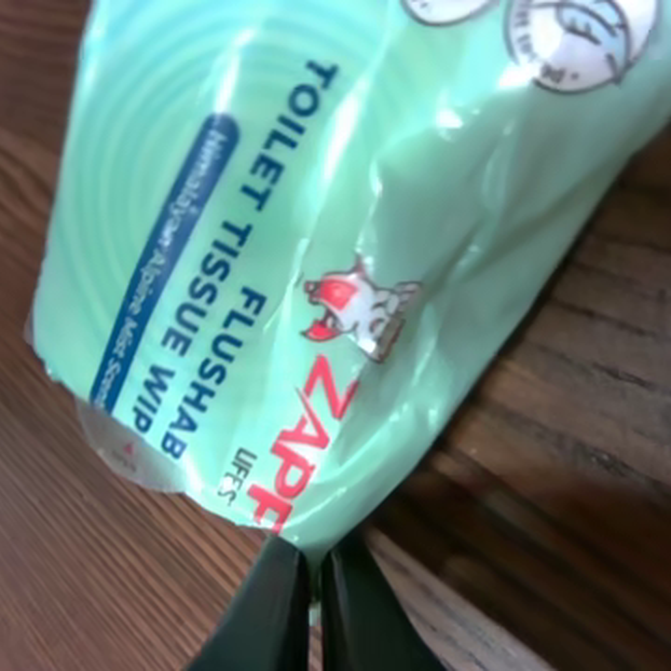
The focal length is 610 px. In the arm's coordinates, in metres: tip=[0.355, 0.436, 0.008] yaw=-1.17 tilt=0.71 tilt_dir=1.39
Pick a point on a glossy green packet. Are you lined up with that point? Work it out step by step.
Glossy green packet: pixel (347, 157)
Going straight down, the gripper lands at: (366, 523)
Offset right in the image ≈ 0.015 m, ignoring height (the point only appears left of the landing spot because of the viewpoint)
Offset up in the image ≈ 0.057 m
Image right, in the arm's axes = (cos(yaw), sin(yaw)) = (cos(-1.17), sin(-1.17)) = (0.390, -0.921)
Image up, in the arm's axes = (-sin(yaw), cos(yaw)) = (0.921, 0.390)
Move = offset right × image right + offset up × image up = 0.015 × (0.390, -0.921) + 0.057 × (0.921, 0.390) = (0.058, 0.008) m
Goal = tip + move = (0.355, 0.436) + (0.058, 0.008) = (0.413, 0.444) m
Distance to move = √(0.058² + 0.008²) = 0.059 m
Lined up (within 0.02 m)? 0.059 ≥ 0.02, so no
